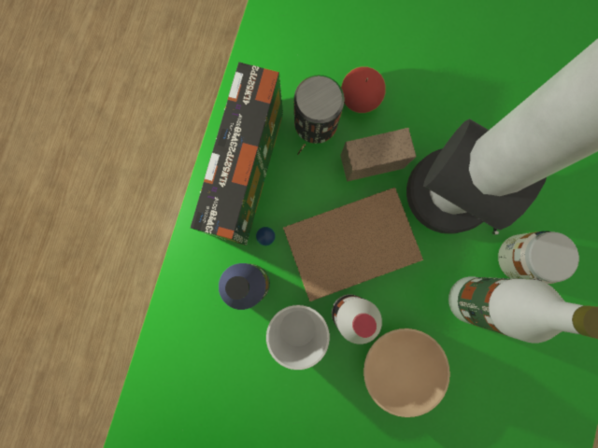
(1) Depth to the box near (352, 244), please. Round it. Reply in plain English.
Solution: The distance between the camera and the box near (352, 244) comes out to 70 centimetres.
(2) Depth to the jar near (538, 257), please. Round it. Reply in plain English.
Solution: The distance between the camera and the jar near (538, 257) comes out to 62 centimetres.
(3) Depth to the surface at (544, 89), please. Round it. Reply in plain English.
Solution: The distance between the camera and the surface at (544, 89) comes out to 40 centimetres.
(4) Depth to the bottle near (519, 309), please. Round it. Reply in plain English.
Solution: The distance between the camera and the bottle near (519, 309) comes out to 50 centimetres.
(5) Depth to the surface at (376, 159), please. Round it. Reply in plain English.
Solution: The distance between the camera and the surface at (376, 159) comes out to 65 centimetres.
